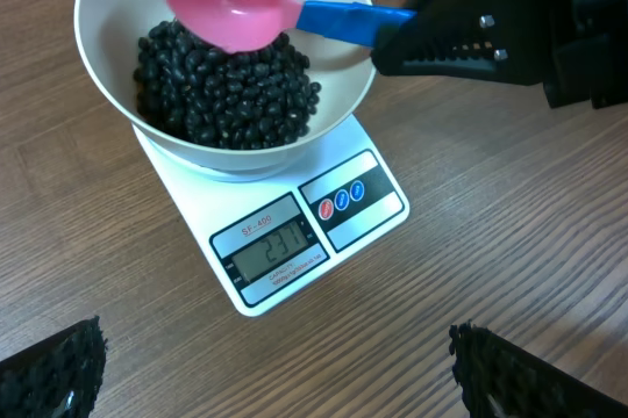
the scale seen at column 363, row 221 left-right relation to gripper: right
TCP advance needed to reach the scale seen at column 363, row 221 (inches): 7.0
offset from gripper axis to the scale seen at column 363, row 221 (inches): right 2.2 and down 2.3
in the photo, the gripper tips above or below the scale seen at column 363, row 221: below
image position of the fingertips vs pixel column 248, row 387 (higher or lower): higher
